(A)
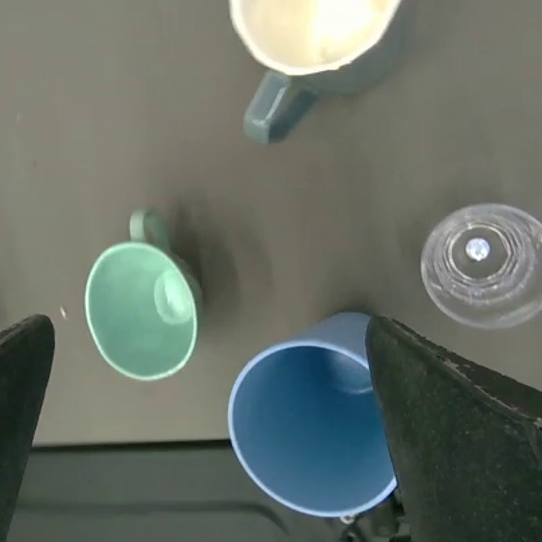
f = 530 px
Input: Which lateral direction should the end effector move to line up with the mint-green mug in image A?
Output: left
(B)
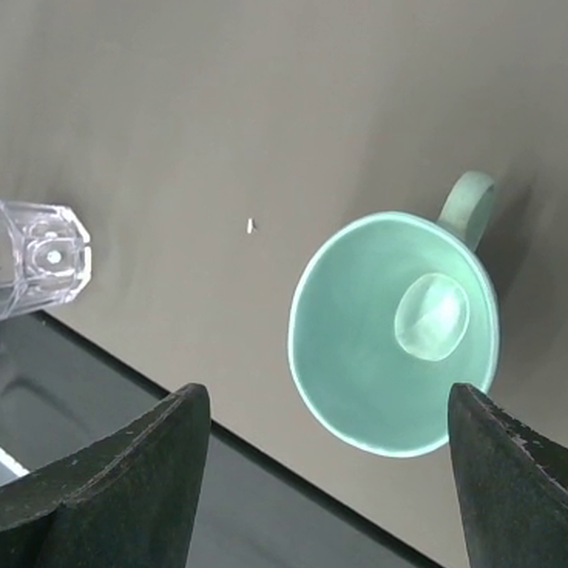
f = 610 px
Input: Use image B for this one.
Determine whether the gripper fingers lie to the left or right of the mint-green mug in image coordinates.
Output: left
